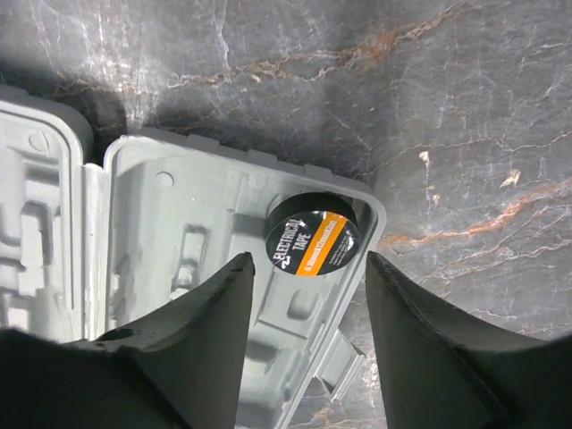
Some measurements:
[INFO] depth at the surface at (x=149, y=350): 0.058 meters
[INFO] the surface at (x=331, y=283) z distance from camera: 0.212 meters
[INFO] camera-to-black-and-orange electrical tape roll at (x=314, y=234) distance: 0.170 meters
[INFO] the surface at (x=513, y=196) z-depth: 0.190 meters
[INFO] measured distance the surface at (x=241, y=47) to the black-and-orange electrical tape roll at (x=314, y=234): 0.083 meters
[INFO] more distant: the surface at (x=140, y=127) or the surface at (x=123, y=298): The surface at (x=123, y=298)
